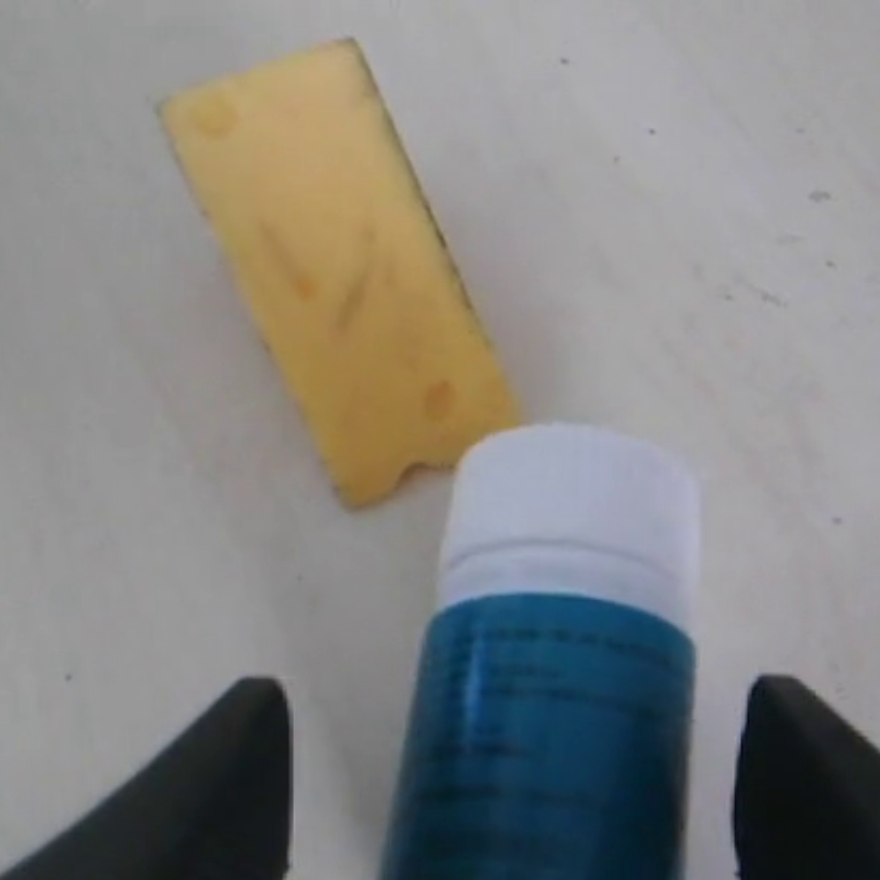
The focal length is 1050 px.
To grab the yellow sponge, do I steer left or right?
left
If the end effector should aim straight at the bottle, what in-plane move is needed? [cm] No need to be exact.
right 0 centimetres and up 1 centimetre
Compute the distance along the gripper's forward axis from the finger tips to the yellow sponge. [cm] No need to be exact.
approximately 7 centimetres
